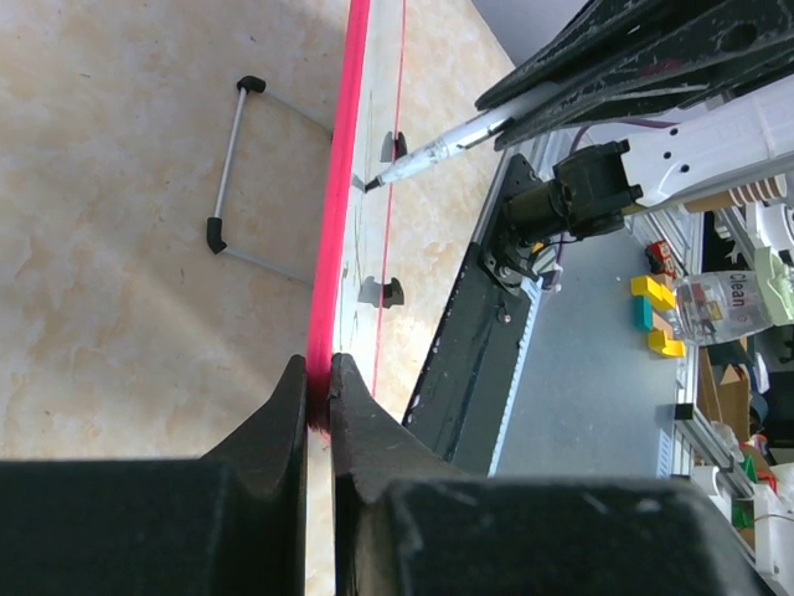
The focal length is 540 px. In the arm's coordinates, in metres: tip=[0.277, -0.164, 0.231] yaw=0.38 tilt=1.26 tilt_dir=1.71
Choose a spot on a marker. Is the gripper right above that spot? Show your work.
Marker: pixel (477, 130)
Where the gripper would land: (108, 421)
Offset right in the picture ~ 0.066 m
Offset up in the picture ~ 0.097 m
Picture right, in the arm's axes = (cos(yaw), sin(yaw)) = (cos(0.38), sin(0.38)) = (0.929, 0.371)
Picture up, in the arm's axes = (-sin(yaw), cos(yaw)) = (-0.371, 0.929)
Move = offset right * picture right + offset up * picture up = 0.066 * (0.929, 0.371) + 0.097 * (-0.371, 0.929) = (0.025, 0.115) m
Target = tip + move = (0.277, -0.164) + (0.025, 0.115) = (0.302, -0.049) m
Distance to move = sqrt(0.025**2 + 0.115**2) = 0.118 m
Lined up (within 0.02 m)? 0.118 >= 0.02, so no
